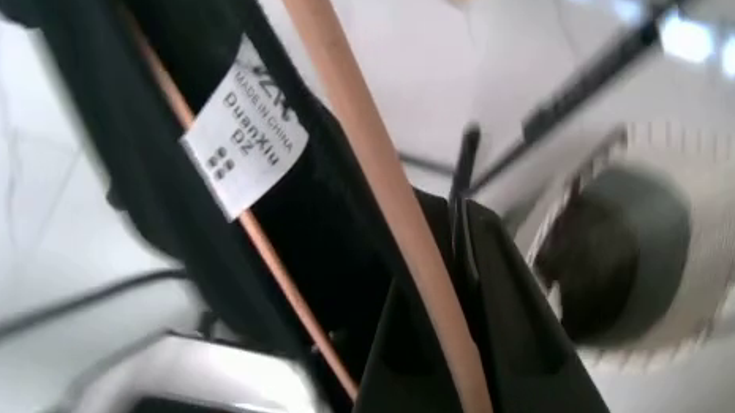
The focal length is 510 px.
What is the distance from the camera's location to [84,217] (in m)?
1.103

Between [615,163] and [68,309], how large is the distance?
3.664 feet

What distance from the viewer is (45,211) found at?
1096 millimetres

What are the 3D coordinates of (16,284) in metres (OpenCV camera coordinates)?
(-0.695, 0.155, 1.060)

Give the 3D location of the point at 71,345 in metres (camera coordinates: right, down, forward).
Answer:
(-0.584, 0.277, 1.045)

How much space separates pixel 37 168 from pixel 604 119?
1.332 meters

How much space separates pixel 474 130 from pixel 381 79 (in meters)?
0.256

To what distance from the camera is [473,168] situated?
1.244m

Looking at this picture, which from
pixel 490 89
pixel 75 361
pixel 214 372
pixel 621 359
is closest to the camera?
pixel 621 359

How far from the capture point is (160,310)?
3.552 ft

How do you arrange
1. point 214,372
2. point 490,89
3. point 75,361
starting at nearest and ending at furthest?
point 214,372
point 75,361
point 490,89

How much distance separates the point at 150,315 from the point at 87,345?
0.128 meters

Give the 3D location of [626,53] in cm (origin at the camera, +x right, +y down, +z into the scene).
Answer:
(29.0, -17.2, 55.8)

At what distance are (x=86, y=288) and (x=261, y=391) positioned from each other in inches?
18.57

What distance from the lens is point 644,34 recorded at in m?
0.522

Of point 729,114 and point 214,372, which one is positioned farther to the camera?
point 729,114

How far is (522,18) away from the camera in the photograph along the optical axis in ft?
4.425

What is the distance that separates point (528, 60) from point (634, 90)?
31.1 centimetres

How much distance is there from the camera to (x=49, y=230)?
1.089m

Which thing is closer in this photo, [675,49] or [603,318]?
[603,318]

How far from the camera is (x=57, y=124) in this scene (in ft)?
3.721

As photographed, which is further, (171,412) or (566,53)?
(566,53)

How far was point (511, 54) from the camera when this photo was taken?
1.322 meters
